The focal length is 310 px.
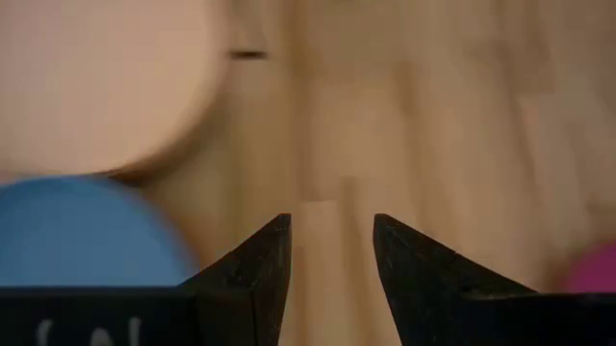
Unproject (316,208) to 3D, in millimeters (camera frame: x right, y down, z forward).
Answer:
(7, 38, 369)

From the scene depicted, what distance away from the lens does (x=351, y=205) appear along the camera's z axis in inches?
14.41

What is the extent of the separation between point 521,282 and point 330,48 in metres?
0.356

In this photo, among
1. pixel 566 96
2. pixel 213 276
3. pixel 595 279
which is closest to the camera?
pixel 213 276

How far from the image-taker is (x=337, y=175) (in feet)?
1.229

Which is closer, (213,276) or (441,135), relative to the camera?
(213,276)

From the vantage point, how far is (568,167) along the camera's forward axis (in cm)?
35.5

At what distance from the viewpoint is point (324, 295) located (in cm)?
34.8

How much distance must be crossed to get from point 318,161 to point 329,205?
0.179ft

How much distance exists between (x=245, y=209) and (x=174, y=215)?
8.9 centimetres

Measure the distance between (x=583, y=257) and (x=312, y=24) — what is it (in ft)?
1.388

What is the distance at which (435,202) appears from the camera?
35.9 cm

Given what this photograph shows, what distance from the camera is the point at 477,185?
0.359m

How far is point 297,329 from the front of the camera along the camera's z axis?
34.3 cm

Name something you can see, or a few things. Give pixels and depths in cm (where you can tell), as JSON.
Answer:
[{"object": "pink plate", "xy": [597, 272], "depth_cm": 31.7}, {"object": "blue plate", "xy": [88, 231]}, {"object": "tan plate", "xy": [101, 81]}]

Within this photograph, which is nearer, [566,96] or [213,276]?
[213,276]

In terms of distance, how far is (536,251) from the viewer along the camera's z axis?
33.9 cm

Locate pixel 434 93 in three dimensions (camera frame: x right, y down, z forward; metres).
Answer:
(0.154, -0.102, 0.385)
